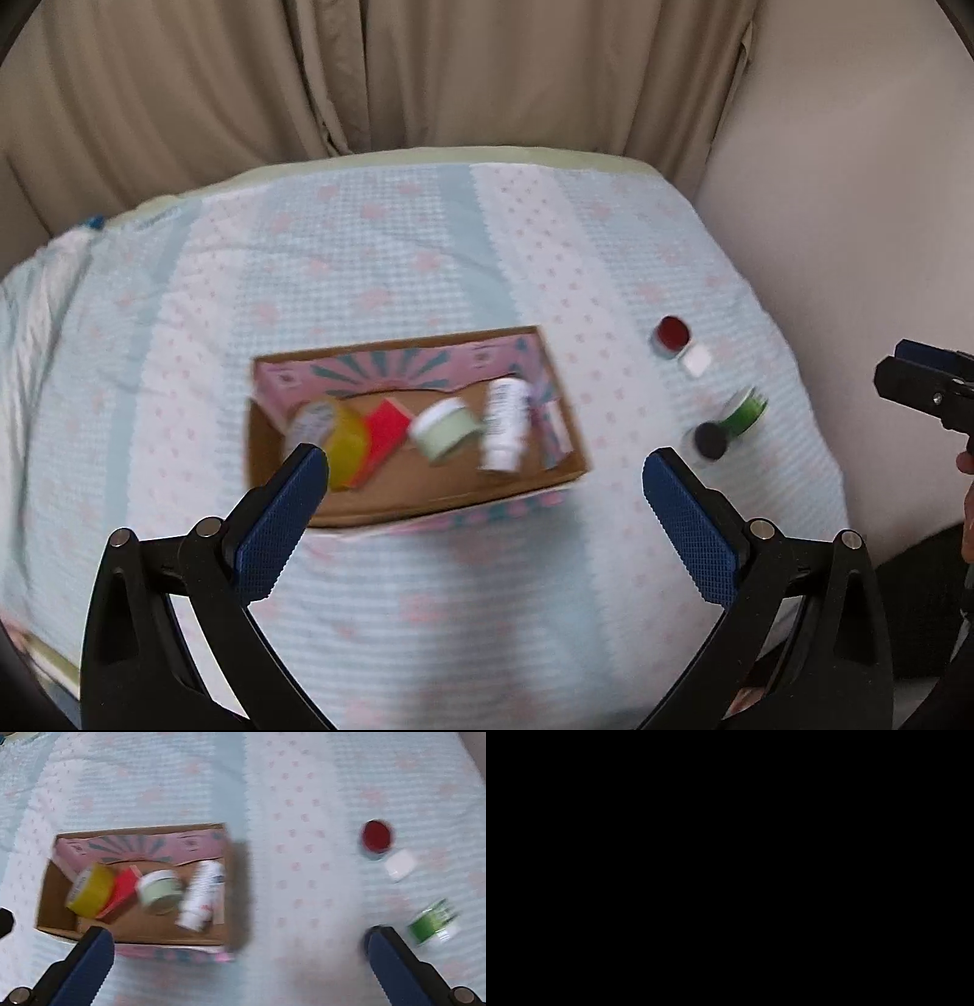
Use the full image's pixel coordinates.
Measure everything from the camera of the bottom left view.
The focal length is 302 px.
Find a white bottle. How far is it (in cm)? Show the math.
Location: (202, 893)
Edge pixels: (190, 929), (212, 860)
Size in the image = sqrt((212 - 190)**2 + (929 - 860)**2) = 72 px
Physical size ~ 10.6 cm
Depth = focal length * physical size / size in the image = 302 * 10.6 / 72 = 44.5 cm
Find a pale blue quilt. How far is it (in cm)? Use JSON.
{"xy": [288, 763], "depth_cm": 55.4}
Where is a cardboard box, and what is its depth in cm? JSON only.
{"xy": [57, 901], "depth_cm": 44.0}
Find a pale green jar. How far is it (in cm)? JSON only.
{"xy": [157, 888], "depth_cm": 42.2}
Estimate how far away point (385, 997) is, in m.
0.343
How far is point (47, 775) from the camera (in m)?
0.679
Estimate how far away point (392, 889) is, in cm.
41.4
